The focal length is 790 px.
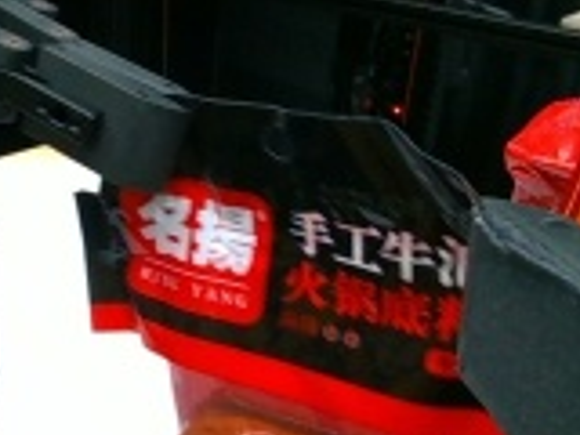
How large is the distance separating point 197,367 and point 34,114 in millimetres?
74

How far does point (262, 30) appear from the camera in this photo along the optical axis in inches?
69.70

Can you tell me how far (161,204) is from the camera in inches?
7.42

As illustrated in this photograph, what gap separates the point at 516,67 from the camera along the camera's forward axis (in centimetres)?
217.0

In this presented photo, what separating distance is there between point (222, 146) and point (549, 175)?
171 millimetres

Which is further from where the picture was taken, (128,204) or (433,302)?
(128,204)

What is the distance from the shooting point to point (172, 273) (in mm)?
191

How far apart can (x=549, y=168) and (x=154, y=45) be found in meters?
1.45

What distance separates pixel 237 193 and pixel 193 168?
13 millimetres

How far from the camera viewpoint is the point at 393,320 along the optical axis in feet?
0.57

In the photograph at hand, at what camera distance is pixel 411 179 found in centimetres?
16.2

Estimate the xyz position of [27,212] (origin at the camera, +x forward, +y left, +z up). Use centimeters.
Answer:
(63.6, 22.0, 0.4)

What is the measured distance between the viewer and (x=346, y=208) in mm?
170

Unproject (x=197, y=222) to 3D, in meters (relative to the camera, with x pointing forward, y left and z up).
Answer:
(0.185, 0.022, -0.001)

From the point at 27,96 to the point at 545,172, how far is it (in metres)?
0.20

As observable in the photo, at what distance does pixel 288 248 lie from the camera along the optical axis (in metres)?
0.18

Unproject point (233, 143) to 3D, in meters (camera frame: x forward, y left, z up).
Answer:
(0.177, 0.013, 0.017)

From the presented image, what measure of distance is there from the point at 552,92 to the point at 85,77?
2119 millimetres

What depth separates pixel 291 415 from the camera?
190 mm
